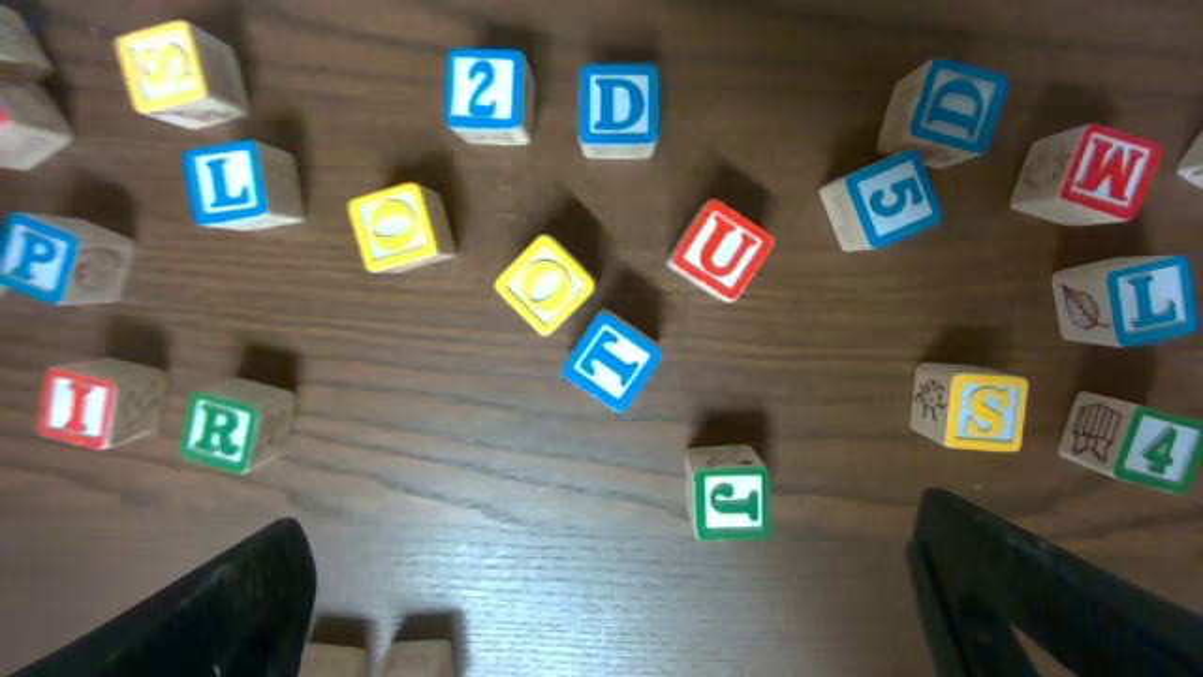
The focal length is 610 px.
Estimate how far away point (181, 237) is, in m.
0.274
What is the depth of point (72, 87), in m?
0.269
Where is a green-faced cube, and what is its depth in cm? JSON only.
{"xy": [239, 412], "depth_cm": 24.9}
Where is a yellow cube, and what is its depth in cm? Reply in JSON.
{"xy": [546, 283], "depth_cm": 23.9}
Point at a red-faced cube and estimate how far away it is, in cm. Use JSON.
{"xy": [724, 245], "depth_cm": 23.6}
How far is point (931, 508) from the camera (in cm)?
9.0
